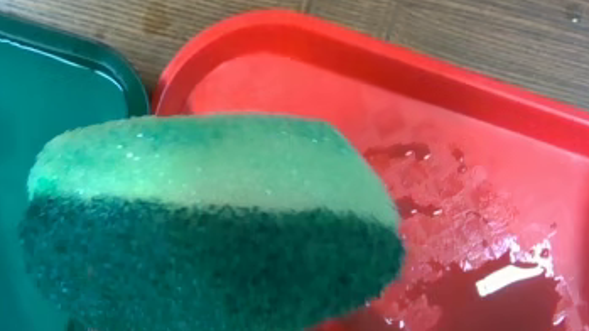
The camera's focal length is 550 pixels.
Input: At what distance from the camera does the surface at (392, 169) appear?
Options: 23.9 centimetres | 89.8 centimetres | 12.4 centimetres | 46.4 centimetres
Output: 23.9 centimetres
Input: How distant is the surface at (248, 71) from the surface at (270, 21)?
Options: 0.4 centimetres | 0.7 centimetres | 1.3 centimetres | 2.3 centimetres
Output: 2.3 centimetres
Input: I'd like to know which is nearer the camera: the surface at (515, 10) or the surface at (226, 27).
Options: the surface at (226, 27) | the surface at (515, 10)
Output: the surface at (226, 27)
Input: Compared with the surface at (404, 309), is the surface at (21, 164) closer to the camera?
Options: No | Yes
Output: Yes
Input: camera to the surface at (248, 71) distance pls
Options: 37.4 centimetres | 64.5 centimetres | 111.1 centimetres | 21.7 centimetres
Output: 21.7 centimetres
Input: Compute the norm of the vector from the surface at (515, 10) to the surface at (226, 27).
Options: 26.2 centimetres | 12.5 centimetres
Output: 12.5 centimetres
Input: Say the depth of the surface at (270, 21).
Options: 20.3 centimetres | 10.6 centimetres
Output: 20.3 centimetres
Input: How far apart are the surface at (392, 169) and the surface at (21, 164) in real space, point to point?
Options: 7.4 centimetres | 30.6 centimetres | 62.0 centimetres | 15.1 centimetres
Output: 15.1 centimetres
